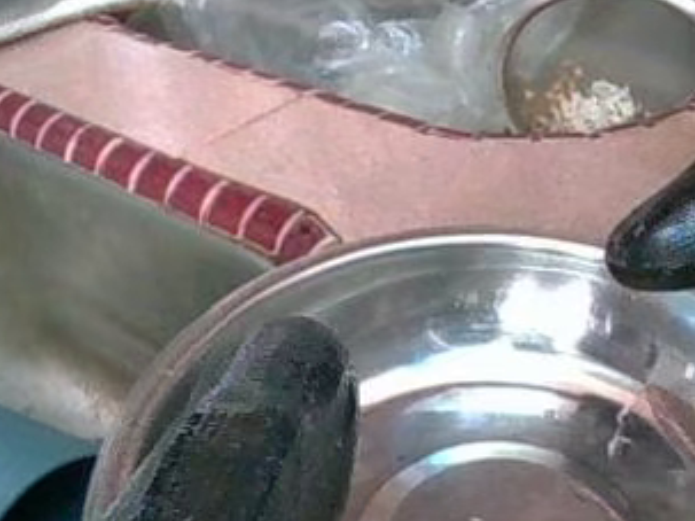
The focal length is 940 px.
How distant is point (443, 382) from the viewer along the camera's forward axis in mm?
228

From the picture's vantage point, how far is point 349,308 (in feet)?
0.746

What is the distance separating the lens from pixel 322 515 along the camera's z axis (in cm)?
8.8

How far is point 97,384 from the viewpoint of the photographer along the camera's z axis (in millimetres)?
456

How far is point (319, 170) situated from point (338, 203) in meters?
0.024

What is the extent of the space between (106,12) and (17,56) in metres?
0.061

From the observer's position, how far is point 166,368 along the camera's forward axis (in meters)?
0.205

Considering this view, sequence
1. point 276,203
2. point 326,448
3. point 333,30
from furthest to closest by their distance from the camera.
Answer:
point 333,30 > point 276,203 > point 326,448

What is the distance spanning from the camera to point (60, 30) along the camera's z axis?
1.562 feet

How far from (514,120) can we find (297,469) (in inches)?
21.30

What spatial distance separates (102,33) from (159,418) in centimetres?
31.7

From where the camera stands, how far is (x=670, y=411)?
0.695 ft

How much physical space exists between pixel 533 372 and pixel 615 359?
2.1 cm

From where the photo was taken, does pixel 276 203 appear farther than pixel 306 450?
Yes

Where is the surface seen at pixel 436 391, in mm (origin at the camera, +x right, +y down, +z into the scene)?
(22, 32, 227)

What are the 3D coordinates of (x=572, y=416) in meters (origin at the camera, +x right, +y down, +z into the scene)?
(0.054, 0.038, 0.219)

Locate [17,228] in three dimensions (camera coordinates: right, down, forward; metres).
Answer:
(-0.143, -0.014, 0.436)

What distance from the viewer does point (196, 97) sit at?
0.398 metres

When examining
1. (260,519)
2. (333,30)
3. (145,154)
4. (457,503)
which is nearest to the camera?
(260,519)

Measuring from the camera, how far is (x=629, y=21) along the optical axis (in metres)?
0.646

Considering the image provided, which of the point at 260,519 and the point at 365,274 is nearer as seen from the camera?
the point at 260,519

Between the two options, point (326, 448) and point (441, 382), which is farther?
point (441, 382)

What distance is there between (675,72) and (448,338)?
48.5 centimetres
